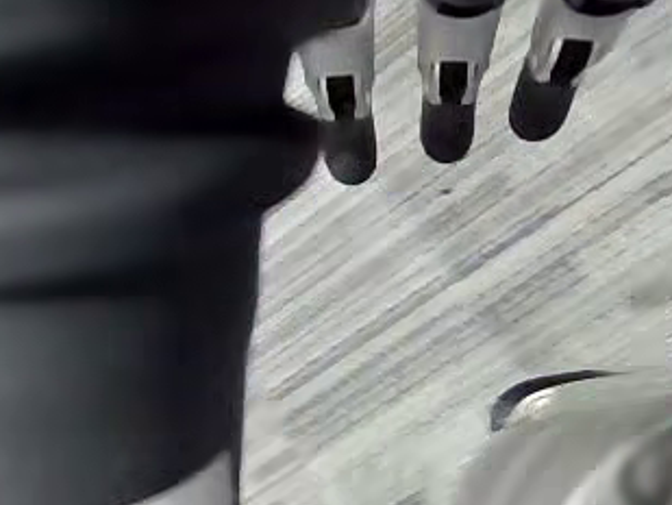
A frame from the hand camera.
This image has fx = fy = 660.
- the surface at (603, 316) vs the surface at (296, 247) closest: the surface at (603, 316)
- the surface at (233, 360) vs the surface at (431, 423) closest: the surface at (233, 360)
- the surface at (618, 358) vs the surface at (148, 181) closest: the surface at (148, 181)
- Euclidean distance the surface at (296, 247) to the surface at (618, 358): 12.9 inches
